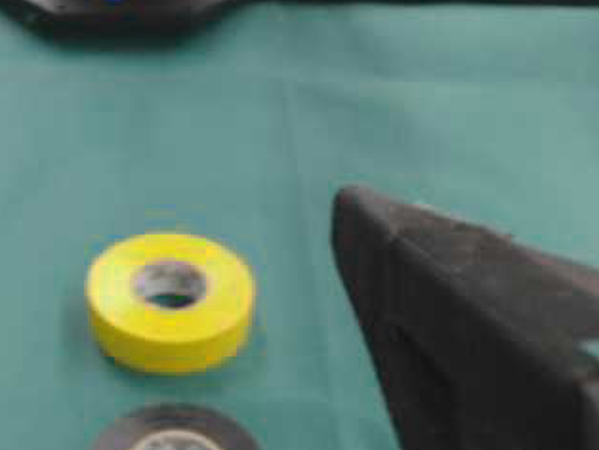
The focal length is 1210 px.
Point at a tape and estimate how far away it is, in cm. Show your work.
Position in the image: (172, 296)
Edge pixels: (88, 305), (252, 305)
Apparent size = 252 - 88 = 164 px
Physical size ≈ 7.2 cm
Depth = focal length * physical size / apparent size = 1210 * 7.2 / 164 = 53.1 cm
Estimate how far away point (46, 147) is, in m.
0.66
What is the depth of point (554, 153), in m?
0.66
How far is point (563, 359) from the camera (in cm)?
10.0
